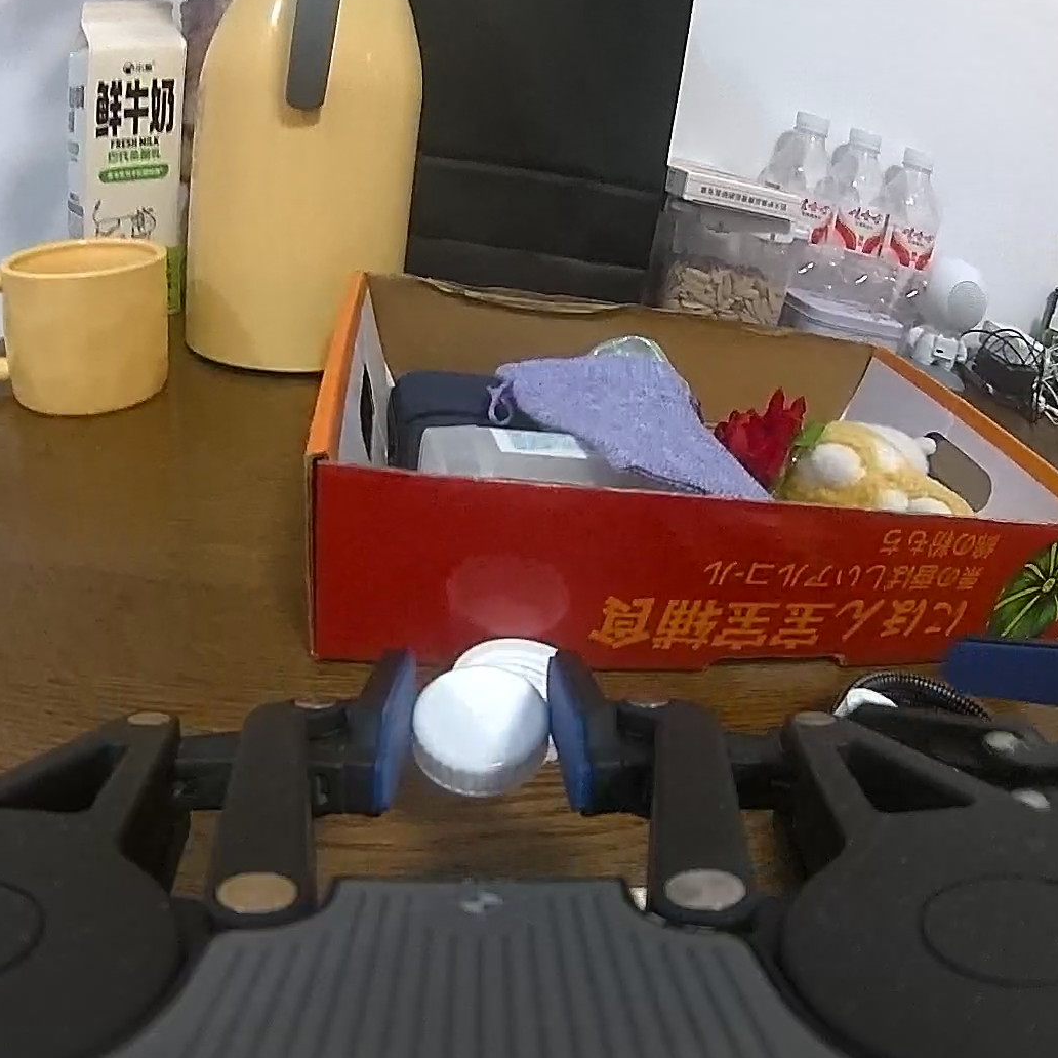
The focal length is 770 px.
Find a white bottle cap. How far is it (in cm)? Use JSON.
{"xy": [479, 735], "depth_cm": 12.8}
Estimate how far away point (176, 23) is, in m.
0.460
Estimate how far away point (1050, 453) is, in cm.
56.2
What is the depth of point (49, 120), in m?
0.572
